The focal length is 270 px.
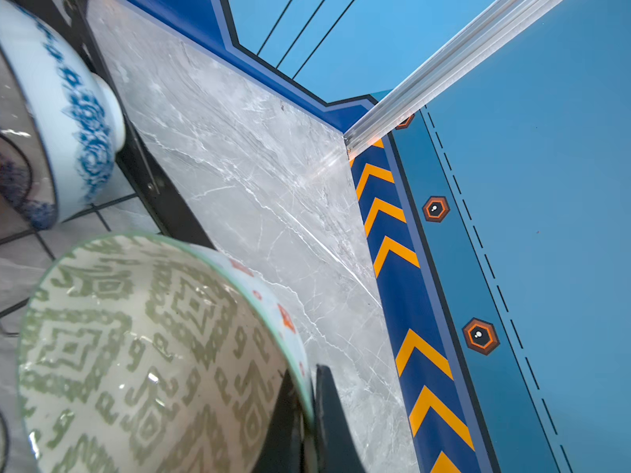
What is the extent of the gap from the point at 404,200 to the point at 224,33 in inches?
15.57

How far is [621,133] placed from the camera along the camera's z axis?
323mm

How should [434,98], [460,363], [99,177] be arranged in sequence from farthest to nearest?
1. [434,98]
2. [460,363]
3. [99,177]

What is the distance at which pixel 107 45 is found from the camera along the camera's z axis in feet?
0.867

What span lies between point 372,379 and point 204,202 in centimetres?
30.0

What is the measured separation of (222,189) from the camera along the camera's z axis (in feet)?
0.993

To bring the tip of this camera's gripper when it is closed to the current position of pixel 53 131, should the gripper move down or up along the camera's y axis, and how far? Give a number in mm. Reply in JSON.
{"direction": "up", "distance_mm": 94}

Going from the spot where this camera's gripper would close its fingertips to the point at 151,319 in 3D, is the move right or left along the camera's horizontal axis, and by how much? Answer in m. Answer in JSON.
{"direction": "left", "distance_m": 0.075}

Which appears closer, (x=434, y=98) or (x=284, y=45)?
(x=284, y=45)

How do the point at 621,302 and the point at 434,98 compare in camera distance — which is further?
the point at 434,98

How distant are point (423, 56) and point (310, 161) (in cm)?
27.3

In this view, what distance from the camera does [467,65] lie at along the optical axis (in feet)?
1.487

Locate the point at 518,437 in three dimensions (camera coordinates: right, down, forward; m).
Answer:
(0.259, 0.241, 0.355)

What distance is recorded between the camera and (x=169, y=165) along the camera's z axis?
0.875 feet

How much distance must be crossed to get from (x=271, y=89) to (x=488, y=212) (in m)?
0.406

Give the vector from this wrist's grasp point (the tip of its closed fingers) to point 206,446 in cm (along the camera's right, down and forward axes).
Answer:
(-4.6, 4.1, 2.6)

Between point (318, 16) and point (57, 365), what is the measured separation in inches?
18.21

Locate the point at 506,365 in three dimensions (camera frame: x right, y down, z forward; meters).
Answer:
(0.258, 0.163, 0.373)

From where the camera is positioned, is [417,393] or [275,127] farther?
[417,393]

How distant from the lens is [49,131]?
0.118 m

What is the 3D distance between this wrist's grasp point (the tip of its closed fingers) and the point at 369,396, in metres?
0.301

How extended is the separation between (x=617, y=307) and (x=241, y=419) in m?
0.415

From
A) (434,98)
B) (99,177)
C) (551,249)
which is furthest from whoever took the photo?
(434,98)

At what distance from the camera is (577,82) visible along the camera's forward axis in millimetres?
357

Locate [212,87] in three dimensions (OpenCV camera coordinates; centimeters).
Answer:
(-13.8, -18.7, 34.7)

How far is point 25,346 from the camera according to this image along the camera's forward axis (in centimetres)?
9.8

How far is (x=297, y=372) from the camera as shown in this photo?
0.236 feet
